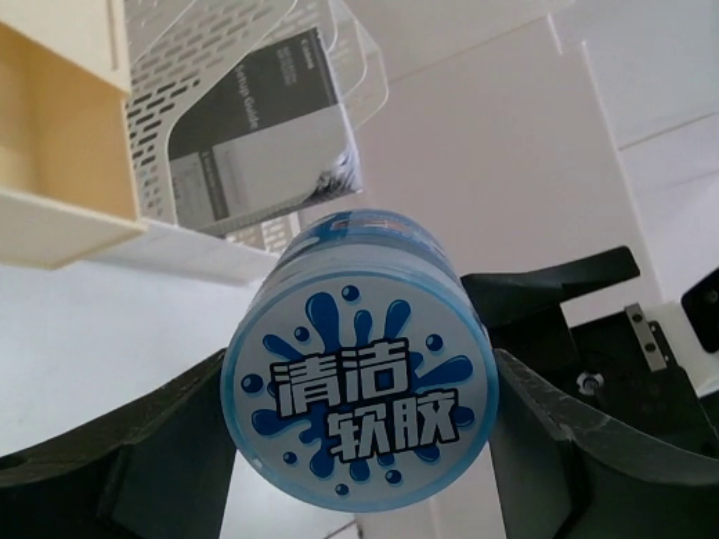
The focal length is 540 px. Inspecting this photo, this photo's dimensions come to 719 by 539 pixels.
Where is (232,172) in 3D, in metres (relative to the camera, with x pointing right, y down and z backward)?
(-0.139, -0.107, -0.612)

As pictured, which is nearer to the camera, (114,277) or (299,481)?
(299,481)

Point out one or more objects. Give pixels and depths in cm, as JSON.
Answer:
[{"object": "grey booklet", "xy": [263, 120], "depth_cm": 60.4}]

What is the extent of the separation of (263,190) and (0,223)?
36.1cm

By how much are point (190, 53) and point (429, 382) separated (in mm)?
560

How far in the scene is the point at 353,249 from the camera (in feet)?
0.409

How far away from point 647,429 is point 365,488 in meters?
0.226

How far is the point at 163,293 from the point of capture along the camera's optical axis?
2.085 feet

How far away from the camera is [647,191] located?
1.865m

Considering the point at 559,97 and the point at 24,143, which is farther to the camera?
the point at 559,97

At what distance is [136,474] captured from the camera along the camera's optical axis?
8.3 centimetres

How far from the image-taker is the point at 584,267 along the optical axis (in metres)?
0.318

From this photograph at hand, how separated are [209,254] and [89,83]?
0.351m

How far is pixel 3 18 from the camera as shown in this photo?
0.832 ft

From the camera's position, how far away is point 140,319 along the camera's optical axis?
591mm

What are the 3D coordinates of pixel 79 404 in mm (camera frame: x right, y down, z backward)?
(-255, 123, -495)

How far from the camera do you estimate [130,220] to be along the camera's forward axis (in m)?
0.297

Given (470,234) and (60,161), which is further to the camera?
(470,234)
